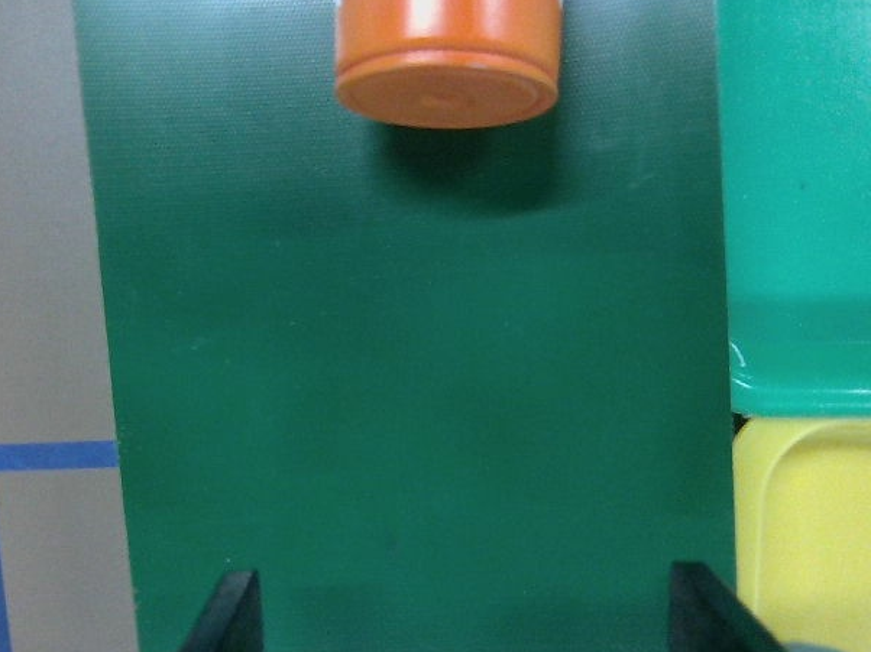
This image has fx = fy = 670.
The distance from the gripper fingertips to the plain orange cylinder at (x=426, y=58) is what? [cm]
11.5

